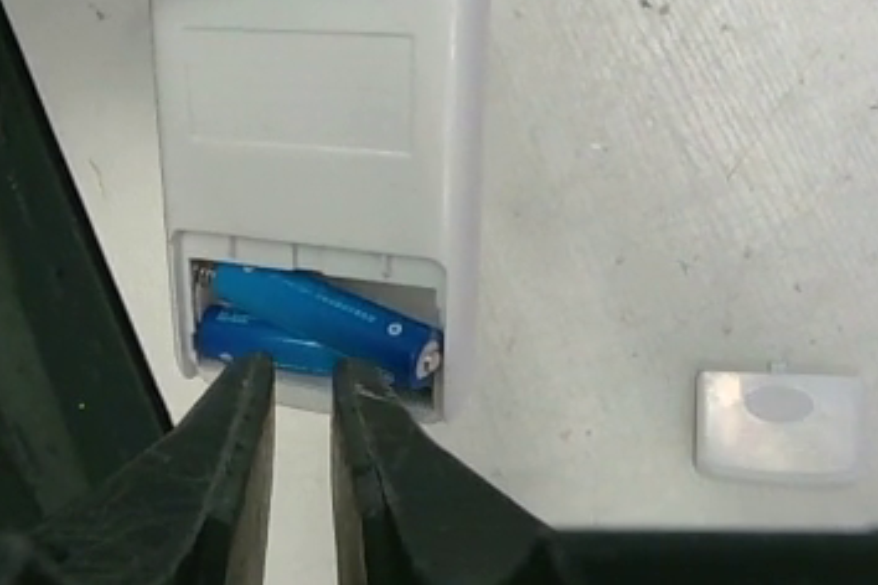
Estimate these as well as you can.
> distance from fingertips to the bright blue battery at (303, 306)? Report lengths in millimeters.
Roughly 16 millimetres
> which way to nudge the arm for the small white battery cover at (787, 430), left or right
Right
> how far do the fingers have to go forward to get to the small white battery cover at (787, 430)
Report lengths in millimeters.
Roughly 73 millimetres
